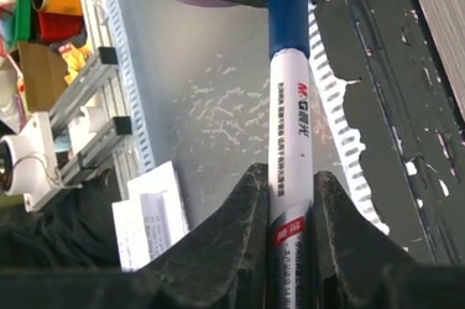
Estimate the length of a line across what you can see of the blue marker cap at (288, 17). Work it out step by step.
Physical size ≈ 1.1 cm
Opposite edges: (268, 17), (308, 17)
Size in pixels = 308 − 268 = 40 px
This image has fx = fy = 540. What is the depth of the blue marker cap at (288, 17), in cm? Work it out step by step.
Distance = focal length × physical size ÷ size in pixels = 540 × 1.1 ÷ 40 = 14.8 cm
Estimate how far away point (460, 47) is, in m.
0.41
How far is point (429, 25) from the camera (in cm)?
43.3
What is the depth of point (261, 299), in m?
0.10
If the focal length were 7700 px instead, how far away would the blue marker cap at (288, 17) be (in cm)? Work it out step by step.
Distance = focal length × physical size ÷ size in pixels = 7700 × 1.1 ÷ 40 = 211.8 cm
